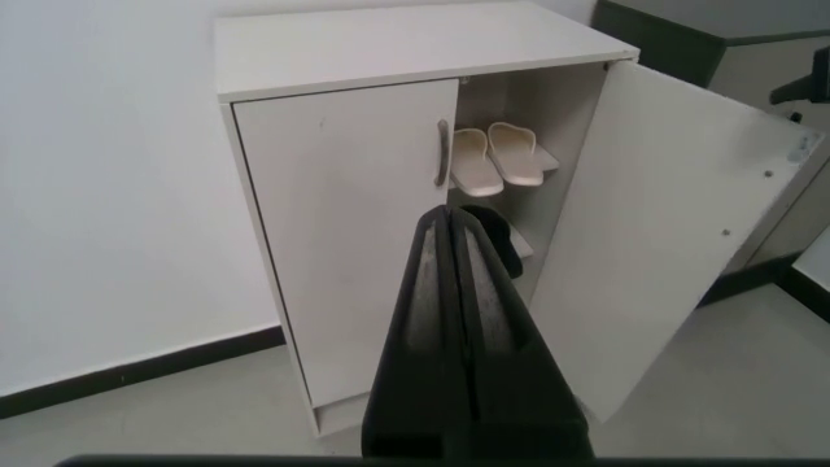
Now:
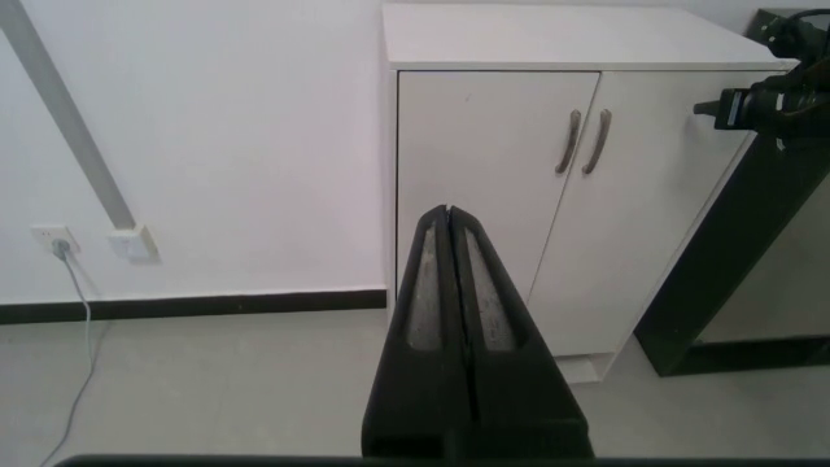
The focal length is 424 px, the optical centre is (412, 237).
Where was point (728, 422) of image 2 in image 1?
[639, 384]
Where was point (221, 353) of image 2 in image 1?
[106, 438]
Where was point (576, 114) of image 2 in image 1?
[443, 124]
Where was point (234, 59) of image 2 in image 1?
[40, 99]
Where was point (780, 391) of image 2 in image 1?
[676, 343]
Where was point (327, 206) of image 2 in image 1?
[203, 250]
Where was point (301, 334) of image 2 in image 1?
[203, 393]
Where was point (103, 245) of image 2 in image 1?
out of view
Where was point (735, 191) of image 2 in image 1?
hidden
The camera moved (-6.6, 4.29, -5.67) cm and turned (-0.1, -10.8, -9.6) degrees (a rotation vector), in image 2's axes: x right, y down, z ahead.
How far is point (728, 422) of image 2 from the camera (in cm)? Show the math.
In image 1: (639, 384)
Lens distortion: small
With the camera's turn undone = (639, 384) rotated by (0.1, 10.8, 9.6) degrees = (721, 449)
Disparity in y = 449 - 422 = 27 px
Pixels from centre = 449 - 237 = 212 px
Depth = (focal length · move down - pixels from centre · move ahead) / disparity = (424 · 4.29 - 212 · (-5.67)) / 27 = (1818.96 - (-1202.04)) / 27 = 3021 / 27 = 111.9 cm
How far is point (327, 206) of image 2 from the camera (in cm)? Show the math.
In image 1: (203, 250)
Lens distortion: small
With the camera's turn undone = (203, 250) rotated by (0.1, 10.8, 9.6) degrees = (295, 222)
Disparity in x = 295 - 327 = -32 px
Pixels from centre = 295 - 412 = -117 px
Depth = (focal length · move right - pixels from centre · move ahead) / disparity = (424 · (-6.6) - (-117) · (-5.67)) / (-32) = (-2798.4 - 663.39) / (-32) = -3461.79 / (-32) = 108.2 cm
